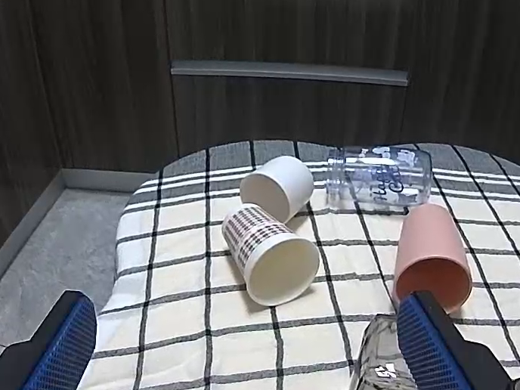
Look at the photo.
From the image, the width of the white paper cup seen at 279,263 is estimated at 6.2 centimetres.
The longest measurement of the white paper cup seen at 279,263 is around 9.9 centimetres.
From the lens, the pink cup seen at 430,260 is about 40.1 centimetres away.
